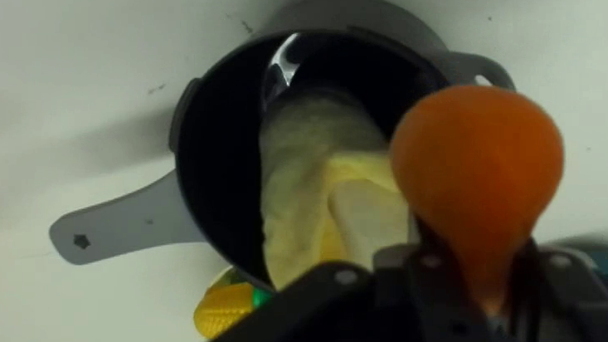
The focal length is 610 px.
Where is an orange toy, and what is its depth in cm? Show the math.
Position in the image: (478, 156)
Edge pixels: (431, 226), (560, 136)
Size in the image = sqrt((560 - 431)**2 + (226 - 136)**2) = 157 px
Physical size ~ 3.7 cm
Distance = focal length * physical size / size in the image = 610 * 3.7 / 157 = 14.4 cm
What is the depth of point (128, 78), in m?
0.303
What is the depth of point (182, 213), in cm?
25.0
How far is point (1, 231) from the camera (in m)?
0.350
